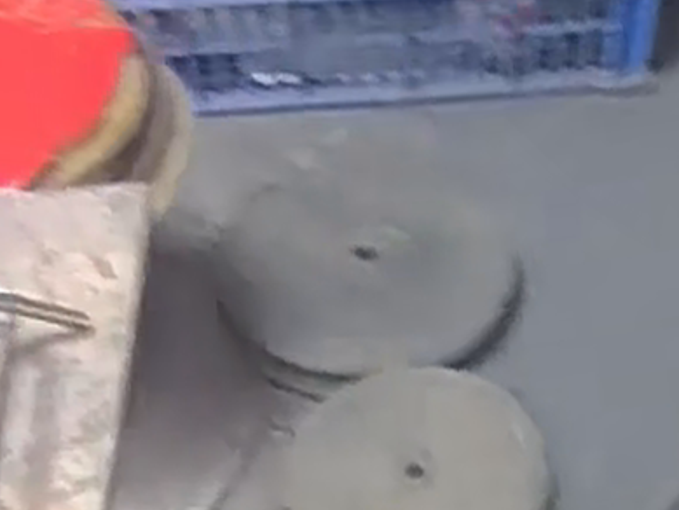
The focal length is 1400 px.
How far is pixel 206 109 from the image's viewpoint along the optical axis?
5.287 ft

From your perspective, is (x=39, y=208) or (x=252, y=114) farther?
(x=252, y=114)

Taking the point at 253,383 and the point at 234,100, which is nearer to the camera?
the point at 253,383

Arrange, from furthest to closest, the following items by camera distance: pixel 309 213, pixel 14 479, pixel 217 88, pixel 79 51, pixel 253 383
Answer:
pixel 217 88
pixel 309 213
pixel 253 383
pixel 79 51
pixel 14 479

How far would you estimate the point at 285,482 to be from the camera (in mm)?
1206

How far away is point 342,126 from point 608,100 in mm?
305

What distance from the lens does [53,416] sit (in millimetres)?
659

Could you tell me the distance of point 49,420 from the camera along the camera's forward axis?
2.156 ft

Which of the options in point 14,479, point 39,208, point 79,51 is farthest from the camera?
point 79,51

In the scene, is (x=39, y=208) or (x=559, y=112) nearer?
(x=39, y=208)

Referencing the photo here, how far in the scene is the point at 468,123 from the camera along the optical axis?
156.5cm

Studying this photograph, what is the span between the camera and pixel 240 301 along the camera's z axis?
1351mm

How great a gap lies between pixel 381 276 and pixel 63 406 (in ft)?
2.301

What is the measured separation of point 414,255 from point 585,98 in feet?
1.154

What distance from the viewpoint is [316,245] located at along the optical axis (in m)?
1.399

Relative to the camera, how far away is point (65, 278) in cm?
72.2

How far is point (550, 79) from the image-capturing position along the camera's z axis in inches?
62.81

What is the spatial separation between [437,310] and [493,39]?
1.363 feet

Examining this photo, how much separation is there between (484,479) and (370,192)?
419 mm

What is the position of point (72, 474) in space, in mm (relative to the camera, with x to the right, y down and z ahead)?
(-119, 98, 639)

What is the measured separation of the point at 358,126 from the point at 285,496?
52.8cm

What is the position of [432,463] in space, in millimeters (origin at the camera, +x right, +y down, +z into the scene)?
(78, 175, 1169)

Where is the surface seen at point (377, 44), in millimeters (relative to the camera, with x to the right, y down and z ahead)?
(44, -237, 1584)
